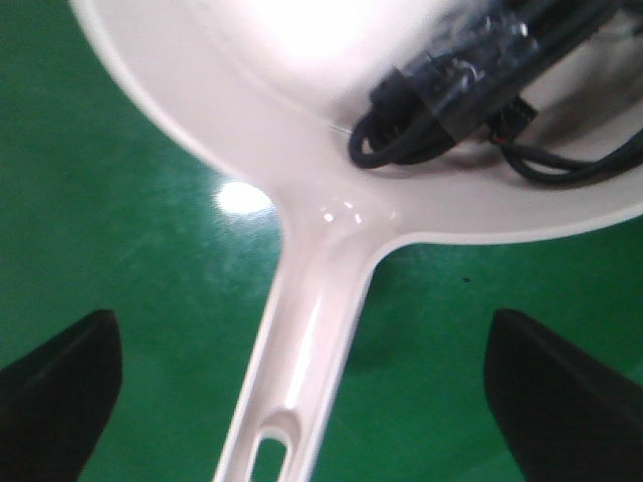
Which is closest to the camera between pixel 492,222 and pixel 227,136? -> pixel 492,222
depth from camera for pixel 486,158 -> 19.4 cm
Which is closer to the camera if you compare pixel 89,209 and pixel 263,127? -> pixel 263,127
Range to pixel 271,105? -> 21.0 cm
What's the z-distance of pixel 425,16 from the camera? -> 19.1 cm
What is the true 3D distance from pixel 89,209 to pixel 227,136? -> 12.1 cm
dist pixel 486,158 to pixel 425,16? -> 5.9 cm
